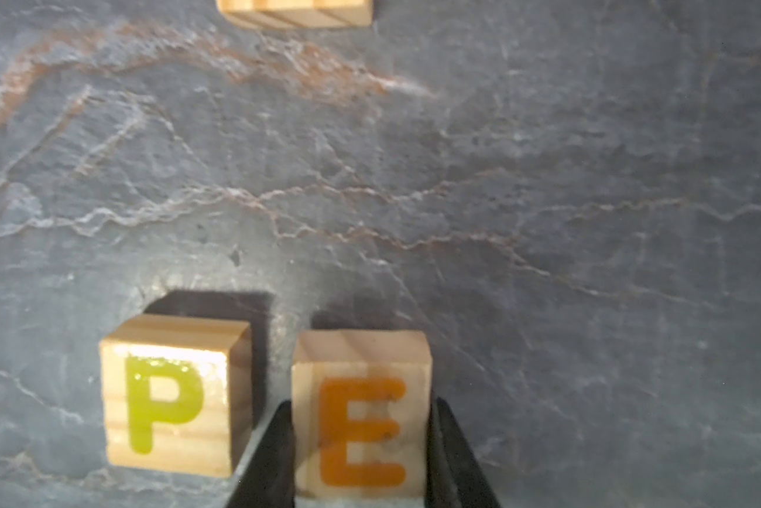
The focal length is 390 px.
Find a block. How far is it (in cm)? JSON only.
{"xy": [358, 373], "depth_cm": 8.2}
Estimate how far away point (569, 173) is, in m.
0.086
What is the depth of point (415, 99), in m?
0.087
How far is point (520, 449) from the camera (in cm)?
9.6
